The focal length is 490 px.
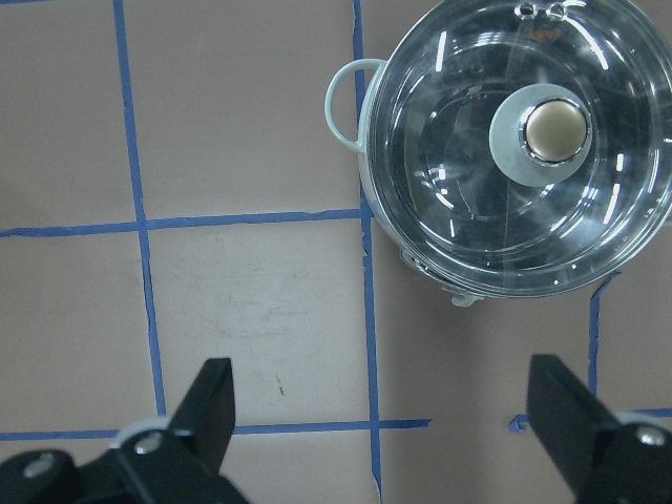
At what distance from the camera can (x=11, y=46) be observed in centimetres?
50.0

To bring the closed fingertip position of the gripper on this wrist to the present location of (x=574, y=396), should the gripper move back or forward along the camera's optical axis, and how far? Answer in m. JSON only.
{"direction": "back", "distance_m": 0.042}

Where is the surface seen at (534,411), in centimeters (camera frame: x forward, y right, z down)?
(14.0, 5.4, 4.6)

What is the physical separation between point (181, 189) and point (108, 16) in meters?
0.186

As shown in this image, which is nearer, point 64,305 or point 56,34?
point 56,34

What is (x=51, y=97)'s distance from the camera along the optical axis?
0.507m

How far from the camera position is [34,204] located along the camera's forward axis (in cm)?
52.3

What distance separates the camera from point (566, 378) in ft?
0.413

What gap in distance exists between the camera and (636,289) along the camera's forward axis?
20.50 inches

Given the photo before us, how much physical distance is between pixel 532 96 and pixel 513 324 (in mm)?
279

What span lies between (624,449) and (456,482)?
0.518 m

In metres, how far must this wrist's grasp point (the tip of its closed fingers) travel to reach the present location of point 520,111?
0.235

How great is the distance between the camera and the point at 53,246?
52.9 cm

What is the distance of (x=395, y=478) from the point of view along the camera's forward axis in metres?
0.558

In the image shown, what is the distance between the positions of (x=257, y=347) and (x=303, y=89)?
0.278 metres

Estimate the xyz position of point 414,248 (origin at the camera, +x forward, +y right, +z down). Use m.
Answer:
(0.377, 0.053, -0.002)

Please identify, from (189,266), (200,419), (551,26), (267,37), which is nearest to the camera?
(200,419)

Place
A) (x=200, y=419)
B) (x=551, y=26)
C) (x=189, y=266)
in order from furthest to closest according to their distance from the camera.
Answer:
(x=189, y=266), (x=551, y=26), (x=200, y=419)

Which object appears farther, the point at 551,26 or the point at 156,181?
the point at 156,181

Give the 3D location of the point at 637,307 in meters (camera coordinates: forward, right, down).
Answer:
(0.524, 0.313, 0.061)

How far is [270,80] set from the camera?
0.499 m

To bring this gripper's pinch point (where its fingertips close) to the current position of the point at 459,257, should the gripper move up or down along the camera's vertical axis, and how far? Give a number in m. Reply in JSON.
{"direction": "up", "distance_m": 0.033}

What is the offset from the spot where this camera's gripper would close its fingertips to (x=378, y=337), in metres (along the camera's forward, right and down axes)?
(0.376, 0.025, 0.056)

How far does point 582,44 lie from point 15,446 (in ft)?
2.308

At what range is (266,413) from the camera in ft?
1.809

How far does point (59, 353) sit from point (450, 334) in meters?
0.435

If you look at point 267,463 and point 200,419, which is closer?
point 200,419
